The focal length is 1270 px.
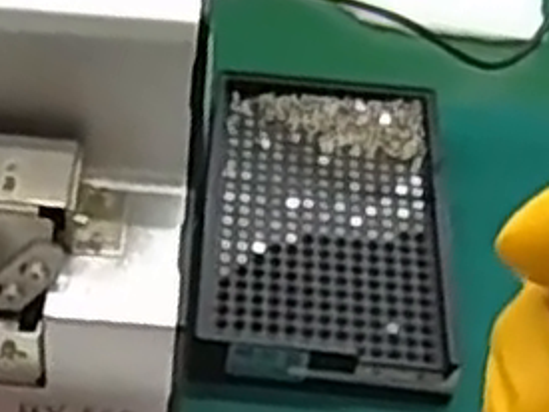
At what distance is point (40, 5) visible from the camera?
353mm

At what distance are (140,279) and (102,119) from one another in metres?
0.05

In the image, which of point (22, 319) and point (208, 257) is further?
point (208, 257)

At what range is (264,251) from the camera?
0.47 meters

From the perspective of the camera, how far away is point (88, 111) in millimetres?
380

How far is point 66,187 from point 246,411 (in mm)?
125

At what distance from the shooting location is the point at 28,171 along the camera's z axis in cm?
36.5

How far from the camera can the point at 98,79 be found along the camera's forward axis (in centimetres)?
37.2

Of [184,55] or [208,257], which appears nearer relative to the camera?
[184,55]

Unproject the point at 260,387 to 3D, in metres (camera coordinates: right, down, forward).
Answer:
(-0.005, 0.062, 0.446)

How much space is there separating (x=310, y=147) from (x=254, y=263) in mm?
62

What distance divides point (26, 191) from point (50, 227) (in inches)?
0.49

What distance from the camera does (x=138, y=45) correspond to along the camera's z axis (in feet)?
1.18

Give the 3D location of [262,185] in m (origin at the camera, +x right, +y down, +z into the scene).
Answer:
(-0.005, -0.008, 0.491)

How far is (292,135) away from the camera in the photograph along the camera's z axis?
1.670ft

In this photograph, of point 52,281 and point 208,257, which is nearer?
point 52,281

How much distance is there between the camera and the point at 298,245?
1.563 feet

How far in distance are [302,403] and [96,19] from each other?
164 millimetres

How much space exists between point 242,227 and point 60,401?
0.12m

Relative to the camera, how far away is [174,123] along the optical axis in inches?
14.85

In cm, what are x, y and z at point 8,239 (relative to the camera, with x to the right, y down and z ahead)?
(-7.5, 0.9, 35.8)
